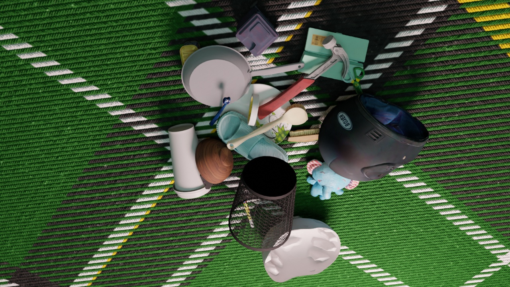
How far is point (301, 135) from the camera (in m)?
1.167
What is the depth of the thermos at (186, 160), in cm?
117.8
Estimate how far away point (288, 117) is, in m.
1.055
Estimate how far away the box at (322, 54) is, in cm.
107.2
